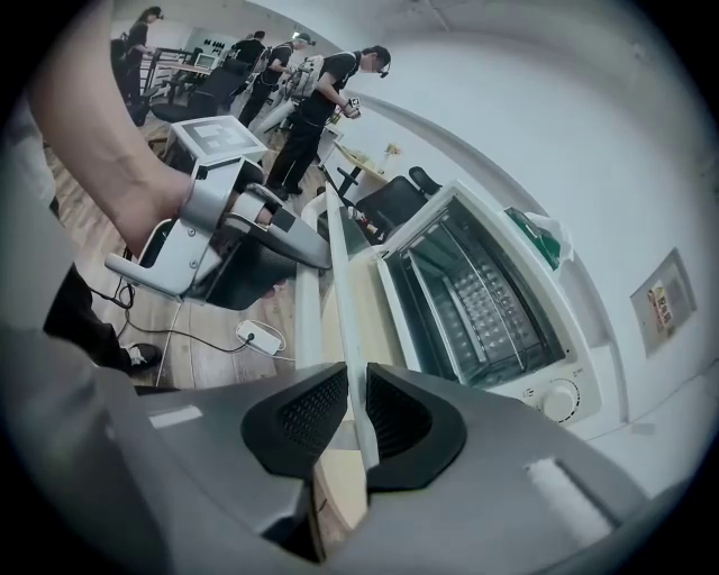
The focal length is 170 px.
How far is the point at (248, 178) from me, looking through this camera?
Around 0.11 m.
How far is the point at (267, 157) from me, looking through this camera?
Around 1.83 m.
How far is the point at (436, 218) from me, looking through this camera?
Around 0.32 m.
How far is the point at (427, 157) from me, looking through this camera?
Around 1.34 m.
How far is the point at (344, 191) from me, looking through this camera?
Around 1.44 m.
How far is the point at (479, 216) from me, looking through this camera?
Around 0.23 m.
